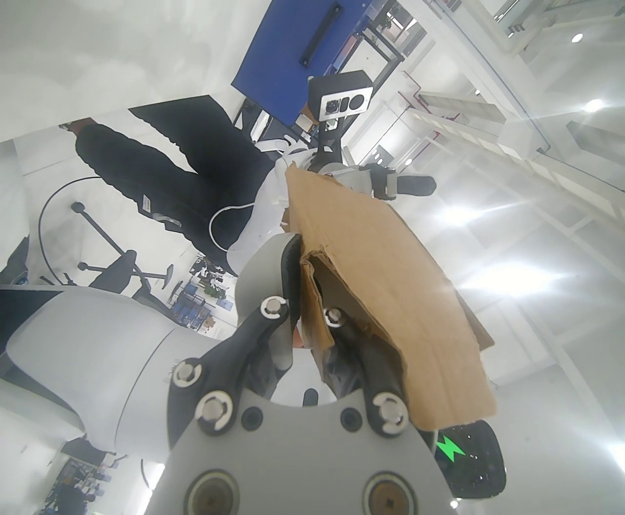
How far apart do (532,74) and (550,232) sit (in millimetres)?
3165

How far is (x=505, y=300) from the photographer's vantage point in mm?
4156

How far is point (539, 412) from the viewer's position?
2.720 meters

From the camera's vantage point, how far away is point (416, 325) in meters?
0.087

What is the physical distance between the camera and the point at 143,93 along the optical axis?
10.77 inches

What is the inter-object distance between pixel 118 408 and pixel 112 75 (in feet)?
1.357

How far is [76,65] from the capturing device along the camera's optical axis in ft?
0.565

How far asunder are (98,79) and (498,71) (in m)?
6.576

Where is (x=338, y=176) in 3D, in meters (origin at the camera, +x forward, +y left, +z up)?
(0.281, -0.042, 0.098)

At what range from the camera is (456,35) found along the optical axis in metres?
4.053

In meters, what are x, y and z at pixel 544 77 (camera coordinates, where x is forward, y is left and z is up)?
(3.943, -4.674, 3.482)

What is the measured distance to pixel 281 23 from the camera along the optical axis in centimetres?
47.3

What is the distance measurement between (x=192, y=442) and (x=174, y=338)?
0.413 m

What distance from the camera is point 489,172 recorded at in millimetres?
5097

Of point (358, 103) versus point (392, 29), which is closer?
point (358, 103)

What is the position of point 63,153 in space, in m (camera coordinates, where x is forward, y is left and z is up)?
(0.991, 1.107, 0.479)

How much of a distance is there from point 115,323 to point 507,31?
7185mm

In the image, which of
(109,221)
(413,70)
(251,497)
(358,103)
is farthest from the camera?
(413,70)

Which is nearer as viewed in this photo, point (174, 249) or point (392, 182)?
point (392, 182)

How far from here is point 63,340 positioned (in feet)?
1.053

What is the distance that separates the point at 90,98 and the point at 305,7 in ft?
1.635

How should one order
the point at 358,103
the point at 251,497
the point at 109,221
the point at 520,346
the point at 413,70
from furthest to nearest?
1. the point at 413,70
2. the point at 520,346
3. the point at 109,221
4. the point at 358,103
5. the point at 251,497

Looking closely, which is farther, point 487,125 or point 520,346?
point 487,125
